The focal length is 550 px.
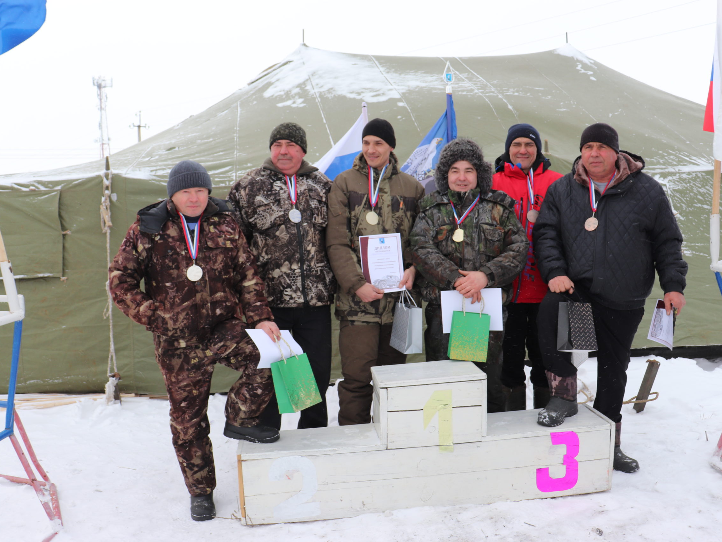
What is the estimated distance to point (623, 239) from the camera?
2.41 m

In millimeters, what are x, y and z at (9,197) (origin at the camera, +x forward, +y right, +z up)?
(3612, -2316, 485)

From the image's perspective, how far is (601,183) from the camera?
2.53 meters

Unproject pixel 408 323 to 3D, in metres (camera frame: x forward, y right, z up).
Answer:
(2.53, 0.22, -0.24)

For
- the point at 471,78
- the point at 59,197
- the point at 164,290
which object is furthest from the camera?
the point at 471,78

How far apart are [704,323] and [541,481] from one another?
2.62 metres

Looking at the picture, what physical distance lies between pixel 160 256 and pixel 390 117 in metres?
2.97

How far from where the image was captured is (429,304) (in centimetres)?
264

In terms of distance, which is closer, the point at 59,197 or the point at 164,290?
the point at 164,290

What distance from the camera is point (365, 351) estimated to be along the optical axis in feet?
8.58

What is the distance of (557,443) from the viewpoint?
2316 mm

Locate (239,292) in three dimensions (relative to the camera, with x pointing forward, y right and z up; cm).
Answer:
(238, -53, -9)

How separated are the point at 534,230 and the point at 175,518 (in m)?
2.03

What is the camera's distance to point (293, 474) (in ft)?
7.20

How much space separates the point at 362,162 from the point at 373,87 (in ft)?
9.52

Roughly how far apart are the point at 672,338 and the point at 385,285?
127cm

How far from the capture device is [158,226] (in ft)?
7.15

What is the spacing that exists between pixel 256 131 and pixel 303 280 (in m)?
2.47

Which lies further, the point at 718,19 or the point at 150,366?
the point at 150,366

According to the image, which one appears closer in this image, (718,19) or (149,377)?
(718,19)

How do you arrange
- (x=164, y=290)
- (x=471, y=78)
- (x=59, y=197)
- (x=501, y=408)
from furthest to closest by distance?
(x=471, y=78), (x=59, y=197), (x=501, y=408), (x=164, y=290)

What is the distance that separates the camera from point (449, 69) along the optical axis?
3677mm

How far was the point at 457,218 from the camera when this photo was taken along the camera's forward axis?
8.42 feet
